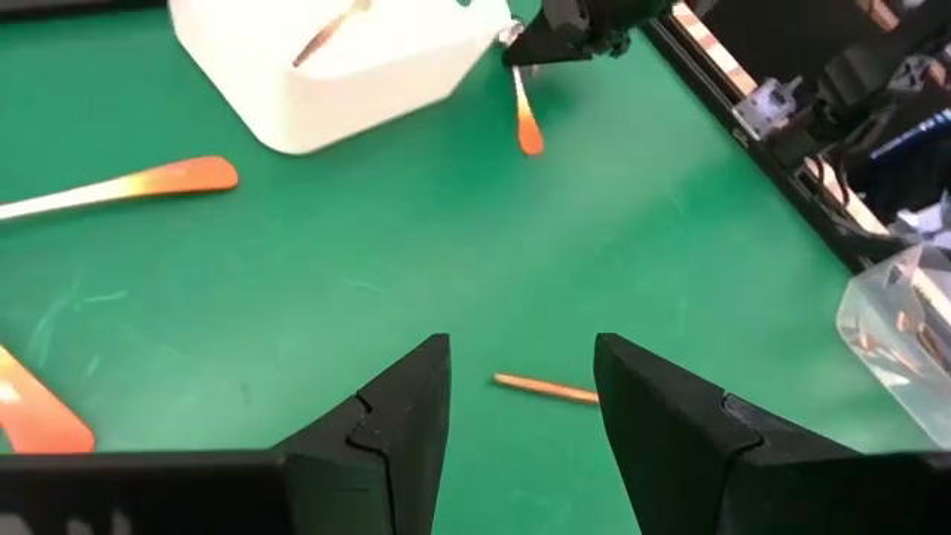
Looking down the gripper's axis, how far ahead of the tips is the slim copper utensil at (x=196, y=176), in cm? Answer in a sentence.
The along-axis distance from the fingertips to the slim copper utensil at (x=196, y=176) works out to 18.0cm.
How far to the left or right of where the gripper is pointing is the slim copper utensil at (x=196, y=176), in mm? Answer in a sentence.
The sideways correction needed to align the end effector with the slim copper utensil at (x=196, y=176) is 174mm left.
